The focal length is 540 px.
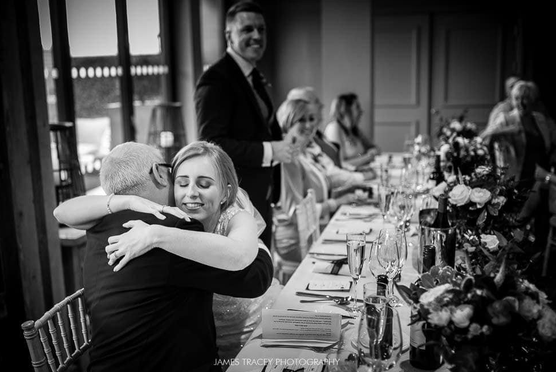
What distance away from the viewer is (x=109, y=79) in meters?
4.21

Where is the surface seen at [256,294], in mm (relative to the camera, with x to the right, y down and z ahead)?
(-64, 321, 1612)

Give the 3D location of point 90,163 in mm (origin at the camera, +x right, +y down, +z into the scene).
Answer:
(-1351, -162, 3904)

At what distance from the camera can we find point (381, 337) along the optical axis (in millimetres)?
1101

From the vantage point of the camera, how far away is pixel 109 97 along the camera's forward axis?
4.22 m

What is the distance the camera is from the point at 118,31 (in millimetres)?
4335

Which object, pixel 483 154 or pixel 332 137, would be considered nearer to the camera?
pixel 483 154

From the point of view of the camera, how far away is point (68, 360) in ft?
5.30

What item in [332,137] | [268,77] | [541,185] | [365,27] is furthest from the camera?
[268,77]

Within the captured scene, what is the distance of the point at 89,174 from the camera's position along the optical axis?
3928 mm

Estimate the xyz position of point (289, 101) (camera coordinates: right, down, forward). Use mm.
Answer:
(81, -598, 3856)

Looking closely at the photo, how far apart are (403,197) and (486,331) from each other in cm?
137

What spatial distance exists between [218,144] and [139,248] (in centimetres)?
157

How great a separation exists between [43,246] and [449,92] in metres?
6.89

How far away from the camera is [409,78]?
8317 mm

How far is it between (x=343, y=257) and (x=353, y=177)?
6.45 feet

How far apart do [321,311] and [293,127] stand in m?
2.24

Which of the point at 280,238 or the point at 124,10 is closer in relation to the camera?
the point at 280,238

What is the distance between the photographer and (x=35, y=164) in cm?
270

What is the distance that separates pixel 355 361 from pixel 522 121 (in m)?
3.85

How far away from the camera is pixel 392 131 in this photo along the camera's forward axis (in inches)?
334

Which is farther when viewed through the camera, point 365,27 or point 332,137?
point 365,27

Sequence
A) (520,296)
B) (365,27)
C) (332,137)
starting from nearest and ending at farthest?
(520,296) → (332,137) → (365,27)
